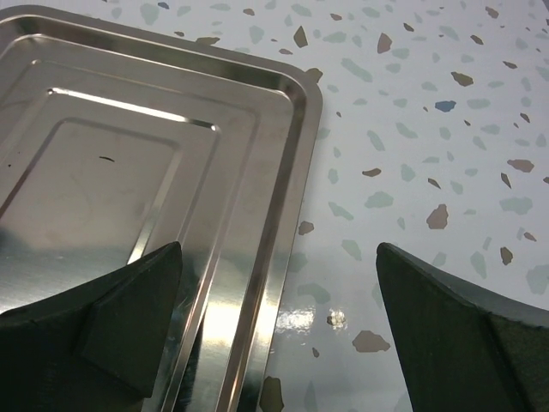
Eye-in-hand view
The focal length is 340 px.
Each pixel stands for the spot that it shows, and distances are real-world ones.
Operator: How far are the point at (x=165, y=329) and the point at (x=274, y=63) from each other?
Robot: 8.1 inches
Operator: Camera-to-point at (x=59, y=273) range?
Robot: 7.3 inches
Operator: From the camera, how far is the point at (x=274, y=63)?
Robot: 10.0 inches
Operator: How far away from the viewer does the point at (x=165, y=329) sit?
Robot: 5.0 inches
Operator: What is the depth value of the point at (x=345, y=190)?
Robot: 9.0 inches
Operator: Give me the range from the camera to the point at (x=443, y=60).
Robot: 11.6 inches
Operator: Is the point at (x=491, y=231) nearer the camera than the point at (x=9, y=258), or is it the reverse?
Robot: the point at (x=9, y=258)
Operator: Measure the straight-line distance from the point at (x=491, y=231) to the point at (x=443, y=60).
Robot: 6.4 inches
